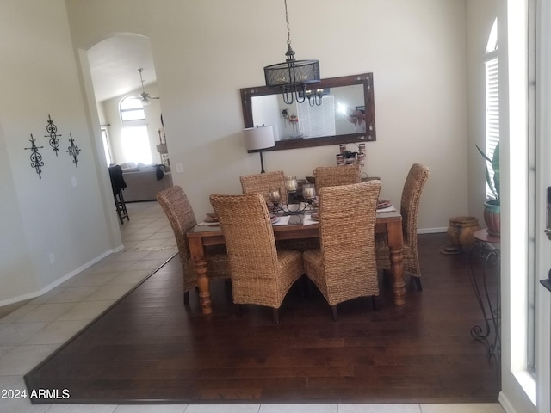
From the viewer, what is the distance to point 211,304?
3.45m

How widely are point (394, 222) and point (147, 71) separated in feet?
29.1

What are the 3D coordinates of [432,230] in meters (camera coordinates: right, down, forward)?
(1.92, 0.29, 5.00)

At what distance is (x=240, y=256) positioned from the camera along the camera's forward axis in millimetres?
3043

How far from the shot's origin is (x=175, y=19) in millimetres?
4891

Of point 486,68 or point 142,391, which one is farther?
point 486,68

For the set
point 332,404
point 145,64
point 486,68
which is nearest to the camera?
point 332,404

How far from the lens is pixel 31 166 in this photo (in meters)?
4.27

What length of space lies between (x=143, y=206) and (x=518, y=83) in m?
8.77

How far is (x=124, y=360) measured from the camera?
279 cm

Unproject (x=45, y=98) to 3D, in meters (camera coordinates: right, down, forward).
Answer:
(-2.56, -1.20, 4.56)

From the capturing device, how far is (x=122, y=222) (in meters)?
7.67

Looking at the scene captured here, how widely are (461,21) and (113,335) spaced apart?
4.64m

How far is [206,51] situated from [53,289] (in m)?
3.20

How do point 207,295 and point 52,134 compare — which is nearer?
point 207,295

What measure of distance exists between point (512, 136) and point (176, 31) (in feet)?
14.1

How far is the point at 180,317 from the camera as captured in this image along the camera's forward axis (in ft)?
11.0

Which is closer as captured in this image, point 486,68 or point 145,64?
point 486,68

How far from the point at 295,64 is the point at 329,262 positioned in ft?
5.14

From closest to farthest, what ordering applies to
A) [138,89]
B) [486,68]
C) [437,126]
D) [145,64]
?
[486,68], [437,126], [145,64], [138,89]

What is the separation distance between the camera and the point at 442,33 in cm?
452

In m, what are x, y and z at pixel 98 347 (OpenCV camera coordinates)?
(-1.31, 1.04, 3.03)

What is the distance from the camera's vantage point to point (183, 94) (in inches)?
199
